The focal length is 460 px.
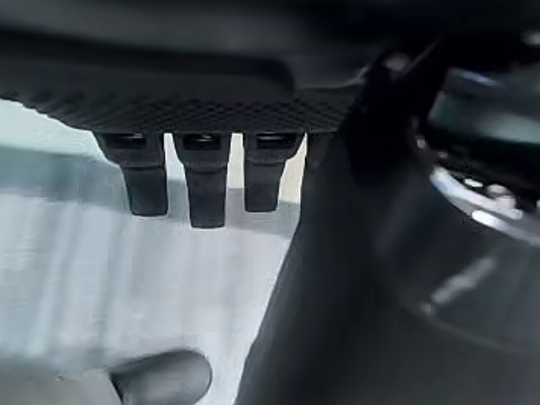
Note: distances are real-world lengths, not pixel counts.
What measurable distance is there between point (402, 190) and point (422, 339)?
20mm

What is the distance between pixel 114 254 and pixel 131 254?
0.068 feet

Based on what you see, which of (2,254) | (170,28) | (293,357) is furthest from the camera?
(2,254)

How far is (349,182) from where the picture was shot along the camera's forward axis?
68 mm

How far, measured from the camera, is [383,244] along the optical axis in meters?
0.063

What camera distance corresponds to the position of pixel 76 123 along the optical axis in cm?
8.8

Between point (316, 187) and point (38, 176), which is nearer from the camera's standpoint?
point (316, 187)

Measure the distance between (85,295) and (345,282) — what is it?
565 mm

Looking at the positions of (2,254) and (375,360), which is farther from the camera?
(2,254)

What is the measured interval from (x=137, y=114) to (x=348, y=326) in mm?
51

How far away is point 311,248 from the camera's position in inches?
2.90

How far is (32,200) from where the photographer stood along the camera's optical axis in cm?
56.9

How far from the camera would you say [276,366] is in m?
0.082

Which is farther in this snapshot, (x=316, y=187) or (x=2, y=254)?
(x=2, y=254)

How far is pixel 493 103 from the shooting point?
0.199 feet

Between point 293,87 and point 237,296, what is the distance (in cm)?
58.3

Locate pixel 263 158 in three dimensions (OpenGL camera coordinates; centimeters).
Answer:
(-0.2, 1.3, -13.1)

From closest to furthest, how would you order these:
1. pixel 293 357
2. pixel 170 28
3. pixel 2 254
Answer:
pixel 170 28, pixel 293 357, pixel 2 254

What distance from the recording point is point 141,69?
0.061m

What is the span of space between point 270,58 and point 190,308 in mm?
578

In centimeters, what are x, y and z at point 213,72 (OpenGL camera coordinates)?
(-0.8, 1.8, -6.2)

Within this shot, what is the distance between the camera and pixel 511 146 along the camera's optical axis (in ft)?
0.209

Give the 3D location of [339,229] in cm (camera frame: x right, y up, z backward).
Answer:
(1.0, -0.4, -6.8)
